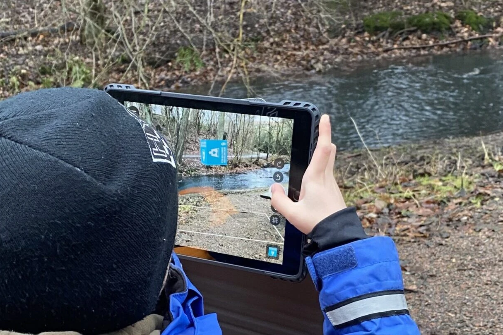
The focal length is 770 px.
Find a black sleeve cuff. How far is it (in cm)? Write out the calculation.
Pixel: (335, 231)
Edges: (303, 249), (359, 218)
Size in the image = √((359 − 303)² + (249 − 218)²) = 64 px
Real size ≈ 6.4 cm
Depth = focal length × real size / size in the image = 770 × 6.4 / 64 = 77.0 cm
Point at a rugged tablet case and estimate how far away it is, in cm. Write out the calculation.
Pixel: (261, 103)
Edges: (109, 84), (309, 159)
Size in the image = √((309 − 109)² + (159 − 84)²) = 214 px
Real size ≈ 23.0 cm
Depth = focal length × real size / size in the image = 770 × 23.0 / 214 = 82.8 cm
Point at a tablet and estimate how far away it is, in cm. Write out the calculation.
Pixel: (231, 173)
Edges: (183, 94), (295, 280)
Size in the image = √((295 − 183)² + (280 − 94)²) = 217 px
Real size ≈ 25.1 cm
Depth = focal length × real size / size in the image = 770 × 25.1 / 217 = 89.1 cm
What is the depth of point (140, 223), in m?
0.66
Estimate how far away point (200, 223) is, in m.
0.94
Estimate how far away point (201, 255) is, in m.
0.95
